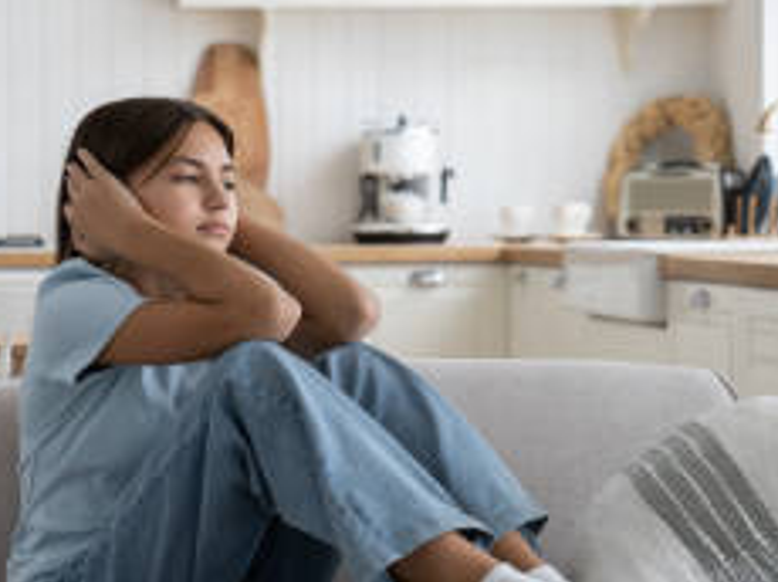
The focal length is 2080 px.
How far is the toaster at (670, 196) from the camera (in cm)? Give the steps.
Endpoints: (616, 202), (724, 202)
Actual span ≈ 26.5 cm
Span in the image = 724 - 616 = 108 px
Depth = focal length * actual span / span in the image = 2080 * 26.5 / 108 = 510.4 cm
